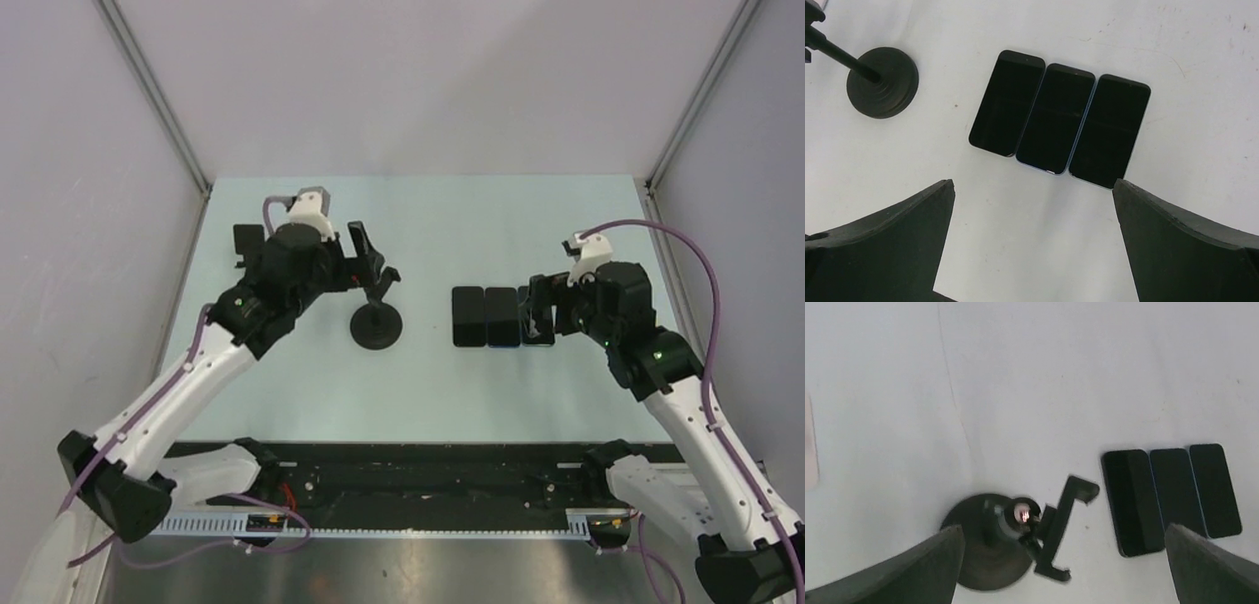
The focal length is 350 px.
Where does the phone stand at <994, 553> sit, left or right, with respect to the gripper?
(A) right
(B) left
(B)
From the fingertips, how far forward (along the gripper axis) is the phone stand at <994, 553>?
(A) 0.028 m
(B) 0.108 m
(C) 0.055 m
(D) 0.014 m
(B)
